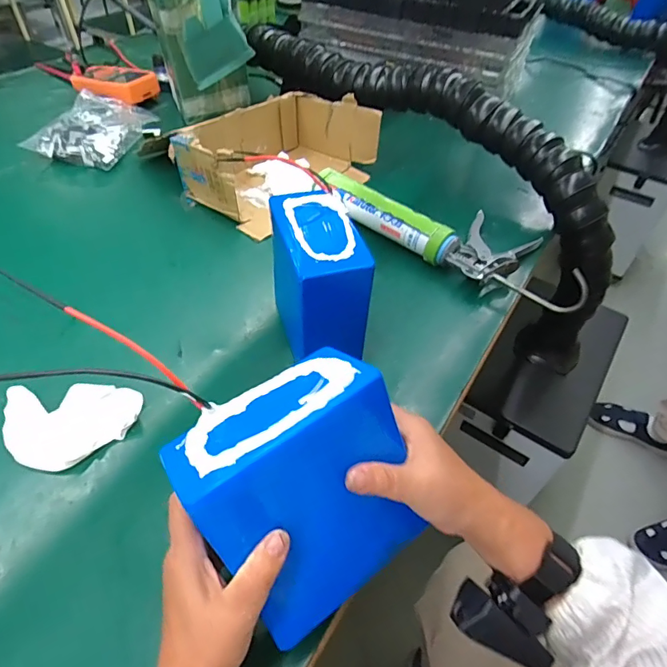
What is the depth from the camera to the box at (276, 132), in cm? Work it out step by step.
Opposite edges: (184, 194), (381, 126)
Actual size across the line of sight ≈ 33.9 cm
Apparent size = √((381 − 184)² + (194 − 126)²) = 208 px
Focal length ≈ 460 px
Depth = focal length × actual size ÷ apparent size = 460 × 33.9 ÷ 208 = 75.0 cm
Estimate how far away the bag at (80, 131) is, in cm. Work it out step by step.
Opposite edges: (19, 146), (157, 118)
Actual size across the line of sight ≈ 26.1 cm
Apparent size = √((157 − 19)² + (146 − 118)²) = 141 px
Depth = focal length × actual size ÷ apparent size = 460 × 26.1 ÷ 141 = 85.1 cm
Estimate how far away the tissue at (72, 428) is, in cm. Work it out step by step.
Opposite edges: (3, 412), (142, 409)
Actual size across the line of sight ≈ 13.5 cm
Apparent size = √((142 − 3)² + (412 − 409)²) = 139 px
Depth = focal length × actual size ÷ apparent size = 460 × 13.5 ÷ 139 = 44.7 cm
